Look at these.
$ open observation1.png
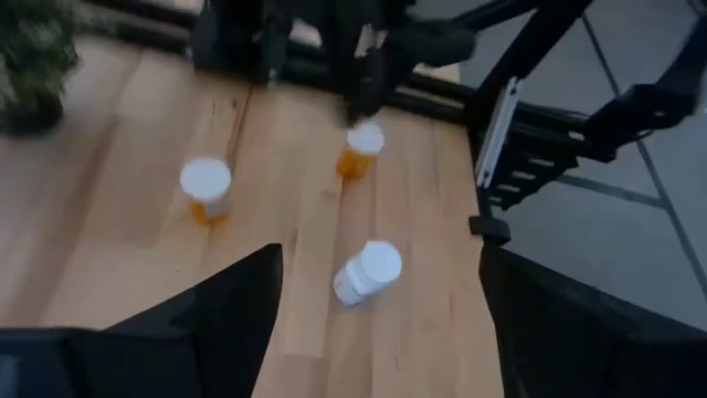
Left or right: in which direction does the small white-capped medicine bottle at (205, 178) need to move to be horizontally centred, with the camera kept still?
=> Right
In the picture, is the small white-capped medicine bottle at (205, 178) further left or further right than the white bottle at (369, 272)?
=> Left
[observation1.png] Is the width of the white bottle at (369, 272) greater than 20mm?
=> Yes
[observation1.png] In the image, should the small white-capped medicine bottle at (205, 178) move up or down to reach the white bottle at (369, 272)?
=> Down
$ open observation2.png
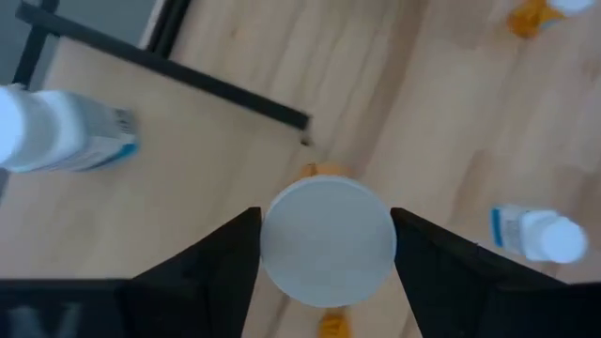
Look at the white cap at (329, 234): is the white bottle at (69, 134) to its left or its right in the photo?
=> Left
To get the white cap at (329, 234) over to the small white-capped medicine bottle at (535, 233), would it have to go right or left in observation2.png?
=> Right
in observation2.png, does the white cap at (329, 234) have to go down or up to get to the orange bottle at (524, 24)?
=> Up
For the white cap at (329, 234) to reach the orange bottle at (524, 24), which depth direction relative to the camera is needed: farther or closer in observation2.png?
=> Farther
